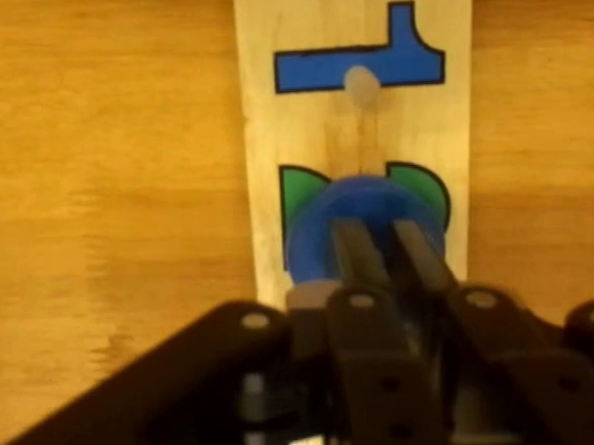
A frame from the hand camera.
Query: At what distance from the camera does the point at (559, 282) appear in inches?
Result: 8.3in
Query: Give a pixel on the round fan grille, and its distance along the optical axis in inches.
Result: Not in the image
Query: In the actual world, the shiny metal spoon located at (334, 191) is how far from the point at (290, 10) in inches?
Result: Not visible
Query: Where in the image do you see the flat pale-wood stand, and how far from the camera (in inches)?
Result: (312, 128), 7.4in
